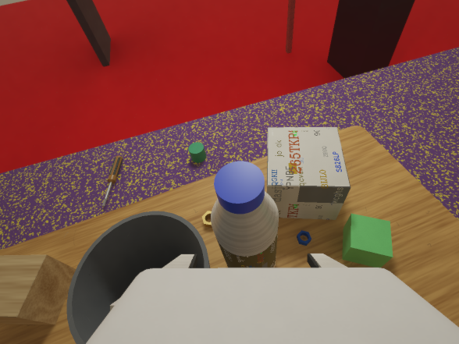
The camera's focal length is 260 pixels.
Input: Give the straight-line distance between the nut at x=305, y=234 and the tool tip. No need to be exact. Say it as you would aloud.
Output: Five inches.
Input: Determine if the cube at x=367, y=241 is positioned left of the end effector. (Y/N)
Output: N.
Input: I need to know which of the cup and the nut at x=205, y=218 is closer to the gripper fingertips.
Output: The cup.
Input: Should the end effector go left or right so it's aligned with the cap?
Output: Left.
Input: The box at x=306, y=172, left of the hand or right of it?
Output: Right.
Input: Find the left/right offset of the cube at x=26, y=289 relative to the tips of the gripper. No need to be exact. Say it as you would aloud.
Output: Seven inches left.
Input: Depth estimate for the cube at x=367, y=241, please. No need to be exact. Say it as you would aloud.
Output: Nine inches.
